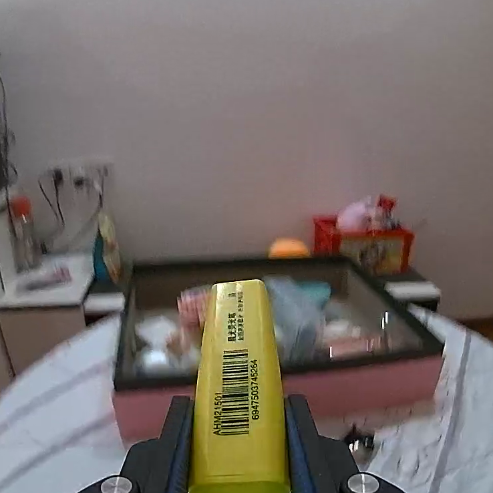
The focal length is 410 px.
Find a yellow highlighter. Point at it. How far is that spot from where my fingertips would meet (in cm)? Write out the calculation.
Where the fingertips would meet: at (232, 409), depth ≈ 13.1 cm
Yellow highlighter: at (238, 490), depth ≈ 9.3 cm
Ahead = object depth - fingertip depth = 9.3 - 13.1 = -3.8 cm
Right of the fingertips ≈ 0.1 cm
Down from the fingertips ≈ 1.1 cm
Distance = √(ahead² + right² + down²) = √((-3.8)² + 0.1² + 1.1²) = 4.0 cm
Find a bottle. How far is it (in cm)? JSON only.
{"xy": [27, 252], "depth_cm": 130.7}
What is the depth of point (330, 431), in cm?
31.6
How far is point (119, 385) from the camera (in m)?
0.288
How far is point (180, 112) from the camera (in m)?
1.306
